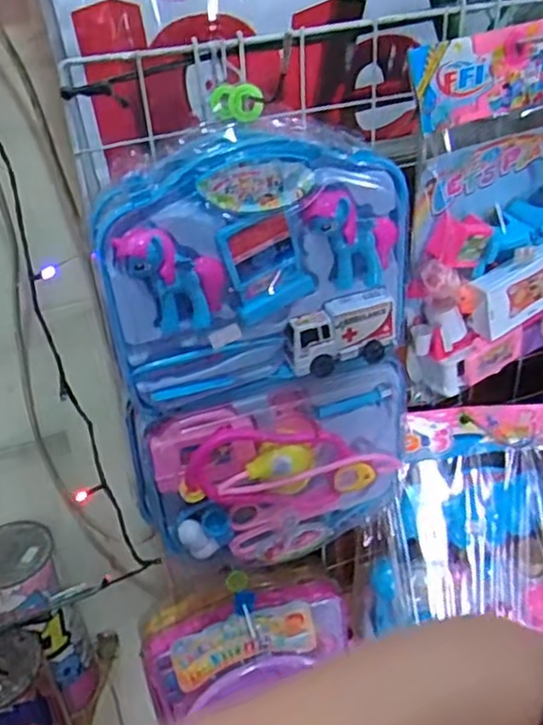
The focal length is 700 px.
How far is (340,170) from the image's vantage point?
45.2 centimetres

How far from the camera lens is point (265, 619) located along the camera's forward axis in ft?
2.25

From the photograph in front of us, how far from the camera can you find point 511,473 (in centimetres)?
70.9

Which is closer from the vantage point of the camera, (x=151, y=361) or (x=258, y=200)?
(x=258, y=200)

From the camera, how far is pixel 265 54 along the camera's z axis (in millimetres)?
545

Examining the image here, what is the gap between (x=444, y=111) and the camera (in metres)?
0.47

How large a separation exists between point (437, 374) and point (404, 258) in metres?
0.11

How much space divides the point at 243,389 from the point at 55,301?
12.58 inches

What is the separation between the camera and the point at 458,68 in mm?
468

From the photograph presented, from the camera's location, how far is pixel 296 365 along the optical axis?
511 millimetres

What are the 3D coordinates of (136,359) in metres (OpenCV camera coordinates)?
(-0.093, -0.002, 0.478)

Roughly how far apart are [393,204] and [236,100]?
0.436 feet

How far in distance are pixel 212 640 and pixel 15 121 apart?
0.53m

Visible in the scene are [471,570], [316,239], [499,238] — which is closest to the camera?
[316,239]

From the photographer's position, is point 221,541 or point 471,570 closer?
point 221,541

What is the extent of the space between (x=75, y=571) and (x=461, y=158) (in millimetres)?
698

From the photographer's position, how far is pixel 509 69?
1.590 feet

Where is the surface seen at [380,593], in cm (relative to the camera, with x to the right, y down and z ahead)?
(11.4, 24.1, 73.8)

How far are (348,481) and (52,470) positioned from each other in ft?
1.46

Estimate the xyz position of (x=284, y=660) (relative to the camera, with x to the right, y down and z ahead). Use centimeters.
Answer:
(1.3, 29.7, 70.7)

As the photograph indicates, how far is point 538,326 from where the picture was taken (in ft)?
1.98

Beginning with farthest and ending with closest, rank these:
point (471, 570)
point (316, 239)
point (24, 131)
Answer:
point (471, 570), point (24, 131), point (316, 239)
